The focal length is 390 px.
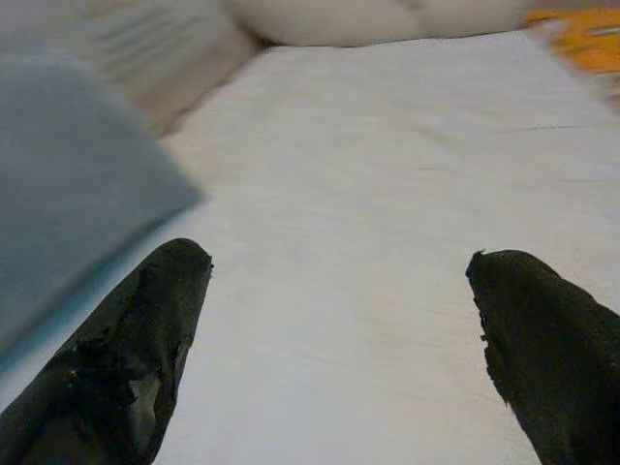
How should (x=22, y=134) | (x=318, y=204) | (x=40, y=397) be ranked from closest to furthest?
1. (x=40, y=397)
2. (x=22, y=134)
3. (x=318, y=204)

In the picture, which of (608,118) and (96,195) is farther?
(608,118)

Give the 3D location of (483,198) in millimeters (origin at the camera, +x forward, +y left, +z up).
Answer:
(453, -203, 37)

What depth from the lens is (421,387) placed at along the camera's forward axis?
0.926 feet

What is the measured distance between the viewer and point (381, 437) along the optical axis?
0.849ft

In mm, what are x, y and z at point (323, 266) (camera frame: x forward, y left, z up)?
(397, -15, -37)

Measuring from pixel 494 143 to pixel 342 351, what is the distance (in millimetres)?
395

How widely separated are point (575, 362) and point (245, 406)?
26.2cm

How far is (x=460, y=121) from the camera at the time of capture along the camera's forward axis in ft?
2.024

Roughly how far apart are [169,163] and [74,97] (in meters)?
0.117

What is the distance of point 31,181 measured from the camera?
13.17 inches

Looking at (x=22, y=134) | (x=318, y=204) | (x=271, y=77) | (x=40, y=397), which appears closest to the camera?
(x=40, y=397)

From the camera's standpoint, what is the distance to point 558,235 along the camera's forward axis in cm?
39.0

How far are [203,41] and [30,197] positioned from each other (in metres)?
0.665

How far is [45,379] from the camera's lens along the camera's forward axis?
0.187ft

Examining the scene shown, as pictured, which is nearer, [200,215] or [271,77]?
[200,215]

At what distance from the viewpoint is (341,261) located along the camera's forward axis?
0.400 metres

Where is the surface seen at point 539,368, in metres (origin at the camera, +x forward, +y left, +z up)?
(0.073, -0.043, -0.026)

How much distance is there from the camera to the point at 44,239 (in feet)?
1.112

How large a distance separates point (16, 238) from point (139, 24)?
0.531m

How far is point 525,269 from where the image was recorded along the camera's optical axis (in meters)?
0.083

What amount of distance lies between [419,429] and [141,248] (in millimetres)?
336
